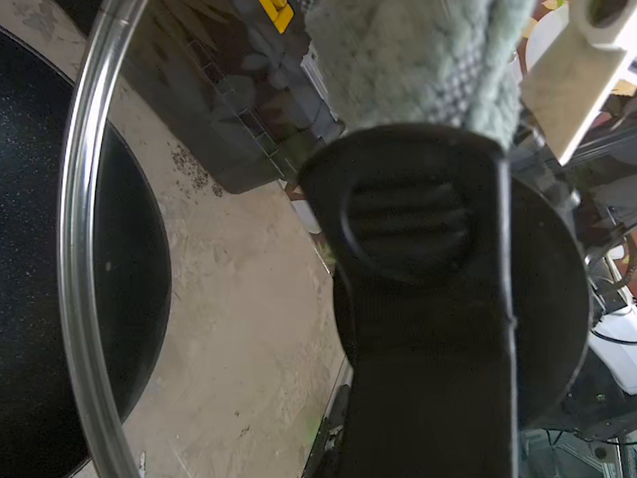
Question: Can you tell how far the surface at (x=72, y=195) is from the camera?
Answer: Somewhere near 0.189 meters.

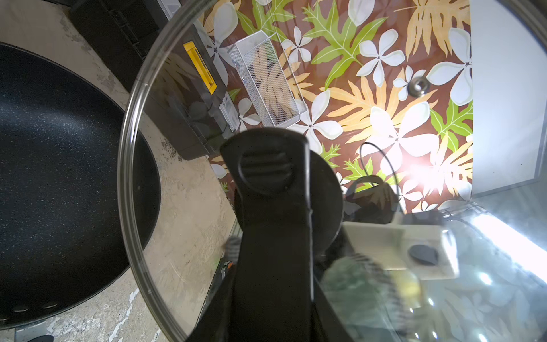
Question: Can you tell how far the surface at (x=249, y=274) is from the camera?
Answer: Somewhere near 0.076 meters.

